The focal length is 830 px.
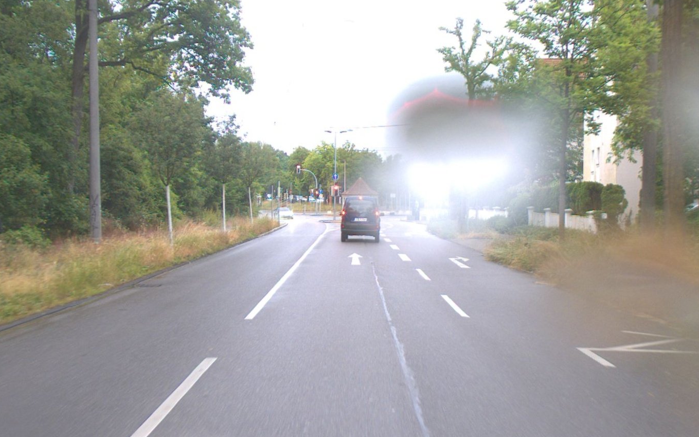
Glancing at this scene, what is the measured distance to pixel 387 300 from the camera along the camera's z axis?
14.4 meters

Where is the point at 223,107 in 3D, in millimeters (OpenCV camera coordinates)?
(-5622, -4746, 37303)

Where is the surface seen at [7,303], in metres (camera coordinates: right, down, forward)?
(-5.20, 1.23, 12.79)

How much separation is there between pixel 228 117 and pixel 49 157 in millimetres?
7131

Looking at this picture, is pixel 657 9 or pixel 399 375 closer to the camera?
pixel 399 375

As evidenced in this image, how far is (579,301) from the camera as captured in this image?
14.8m

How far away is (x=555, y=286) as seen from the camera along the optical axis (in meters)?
17.6

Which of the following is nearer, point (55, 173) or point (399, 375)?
point (399, 375)

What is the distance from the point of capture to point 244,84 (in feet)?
124

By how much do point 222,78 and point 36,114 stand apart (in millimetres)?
9097

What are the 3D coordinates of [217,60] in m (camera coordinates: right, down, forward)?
(-5.97, -6.76, 37.57)

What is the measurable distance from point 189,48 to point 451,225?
60.5ft

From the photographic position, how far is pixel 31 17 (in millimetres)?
45361

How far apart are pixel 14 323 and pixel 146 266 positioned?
333 inches

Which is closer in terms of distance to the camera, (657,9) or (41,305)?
(41,305)

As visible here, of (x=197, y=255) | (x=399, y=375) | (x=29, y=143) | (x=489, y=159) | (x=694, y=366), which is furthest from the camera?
(x=489, y=159)

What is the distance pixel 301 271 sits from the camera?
20510 millimetres

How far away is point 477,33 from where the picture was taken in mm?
45852

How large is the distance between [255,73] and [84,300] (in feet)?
79.1

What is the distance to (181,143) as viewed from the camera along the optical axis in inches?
945

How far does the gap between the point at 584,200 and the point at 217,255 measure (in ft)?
53.4

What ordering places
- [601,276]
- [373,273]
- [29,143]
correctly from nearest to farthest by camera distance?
[601,276] → [373,273] → [29,143]

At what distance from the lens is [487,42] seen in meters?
45.1
